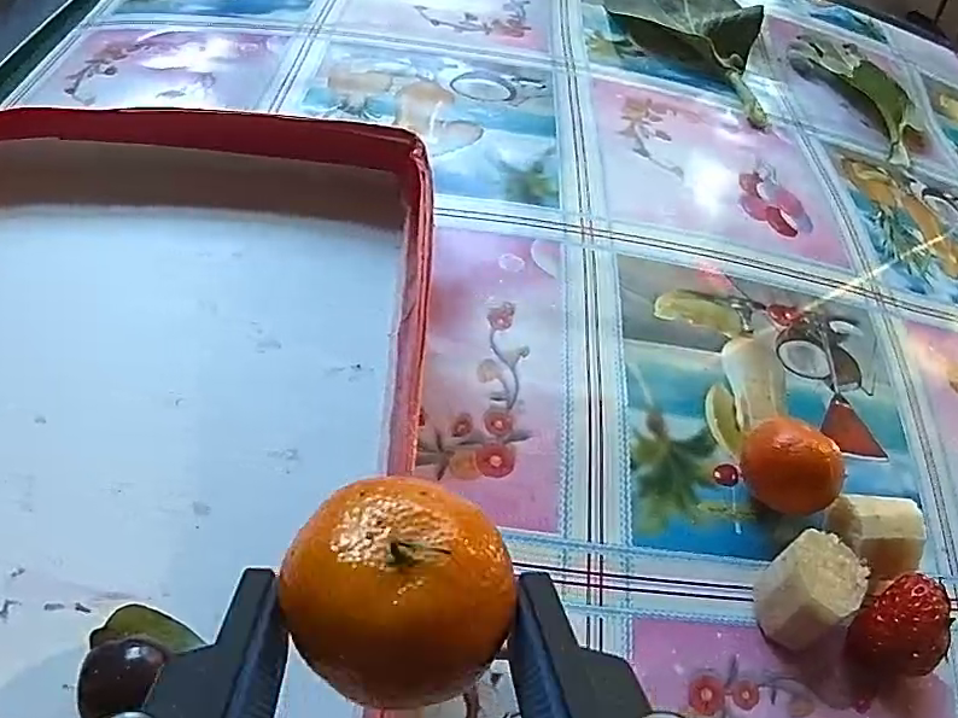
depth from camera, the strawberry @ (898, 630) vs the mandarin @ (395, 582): farther
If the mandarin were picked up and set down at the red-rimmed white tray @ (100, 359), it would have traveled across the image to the left.
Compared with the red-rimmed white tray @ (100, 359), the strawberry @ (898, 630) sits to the right in the photo.
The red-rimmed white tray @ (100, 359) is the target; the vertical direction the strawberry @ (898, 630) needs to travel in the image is up.
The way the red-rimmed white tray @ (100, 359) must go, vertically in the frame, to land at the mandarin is down.
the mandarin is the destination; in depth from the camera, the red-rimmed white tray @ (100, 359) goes closer
